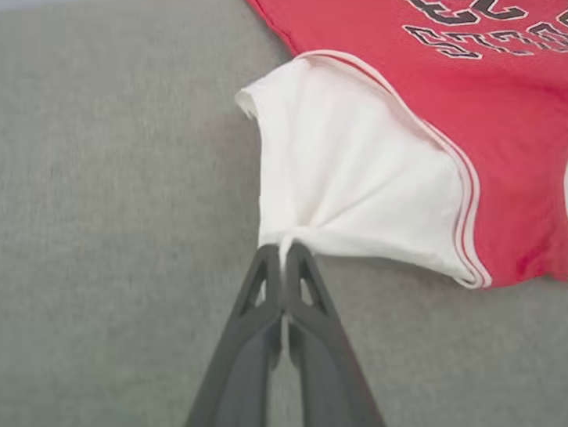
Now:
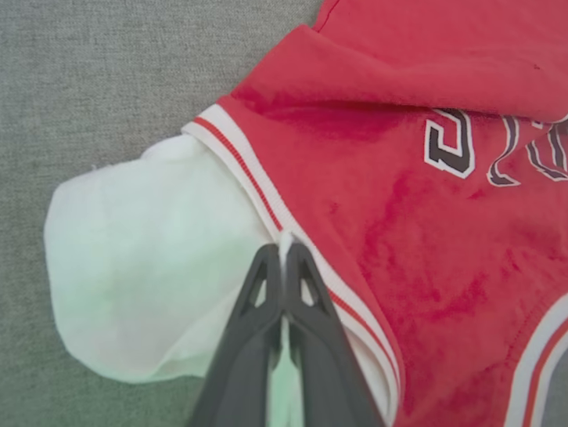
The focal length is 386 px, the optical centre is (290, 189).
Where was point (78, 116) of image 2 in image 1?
[366, 314]
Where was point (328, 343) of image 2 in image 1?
on the gripper
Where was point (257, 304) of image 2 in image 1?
on the gripper
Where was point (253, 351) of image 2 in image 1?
on the gripper
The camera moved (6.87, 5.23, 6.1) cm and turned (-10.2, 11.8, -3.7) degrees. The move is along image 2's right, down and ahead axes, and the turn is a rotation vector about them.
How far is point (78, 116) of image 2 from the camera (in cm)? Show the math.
Match in image 1: (366, 314)
Lens distortion: small
Without the rotation = (366, 314) rotated by (10.2, -11.8, 3.7) degrees = (278, 242)
Disparity in x = 278 - 78 = 200 px
Pixels from centre = 278 - 290 = -12 px
Depth = (focal length * move right - pixels from centre * move ahead) / disparity = (386 * 6.87 - (-12) * 6.1) / 200 = (2651.82 - (-73.2)) / 200 = 2725.02 / 200 = 13.6 cm
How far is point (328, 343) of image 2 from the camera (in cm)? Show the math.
Match in image 1: it moves with the camera, so can't triangulate
Depth ~ 6.7 cm
